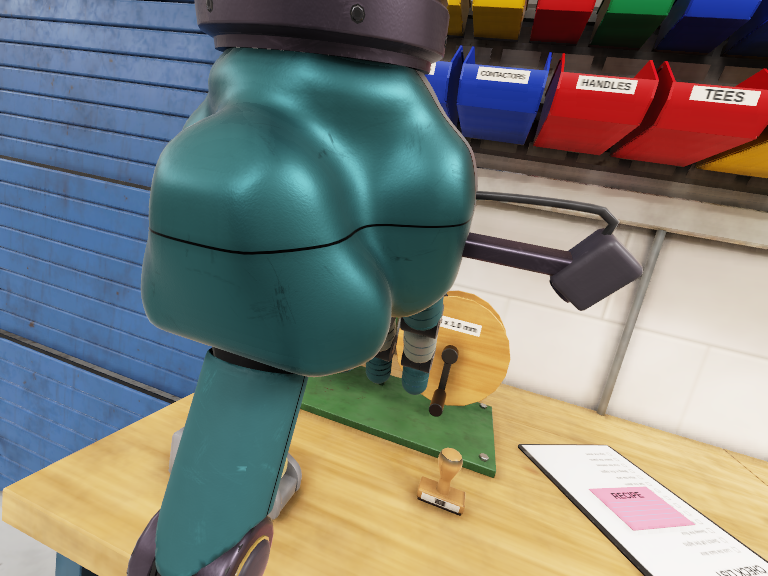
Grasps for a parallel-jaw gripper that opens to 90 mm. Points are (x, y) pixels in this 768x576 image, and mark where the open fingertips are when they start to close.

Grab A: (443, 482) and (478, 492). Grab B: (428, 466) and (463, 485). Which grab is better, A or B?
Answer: B

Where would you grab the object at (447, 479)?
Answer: [[421, 464], [473, 479]]

